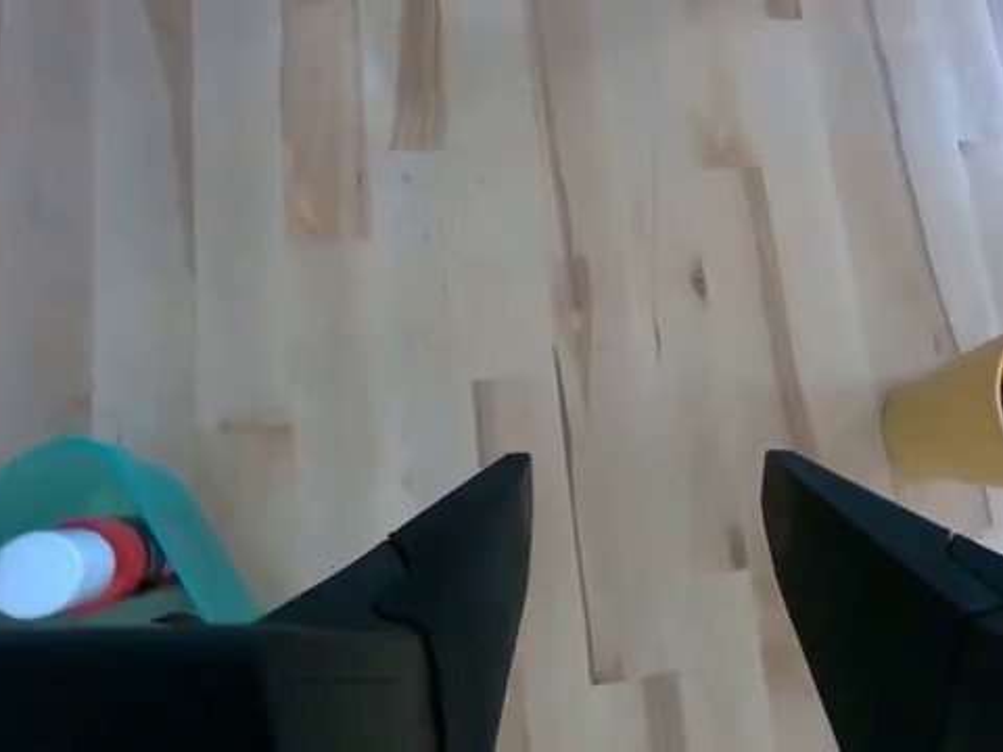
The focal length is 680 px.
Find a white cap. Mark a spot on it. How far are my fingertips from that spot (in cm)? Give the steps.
Where the fingertips would meet: at (664, 485), depth ≈ 10.9 cm
White cap: at (55, 562), depth ≈ 21.7 cm
Forward = object depth - fingertip depth = 21.7 - 10.9 = 10.8 cm
Right of the fingertips ≈ -18.5 cm
Down from the fingertips ≈ 4.4 cm
Total distance = √(forward² + right² + down²) = √(10.8² + (-18.5)² + 4.4²) = 21.9 cm
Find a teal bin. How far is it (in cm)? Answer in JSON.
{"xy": [74, 479], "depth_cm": 29.0}
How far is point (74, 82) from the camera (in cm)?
34.6
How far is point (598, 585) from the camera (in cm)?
33.8
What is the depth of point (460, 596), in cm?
6.8
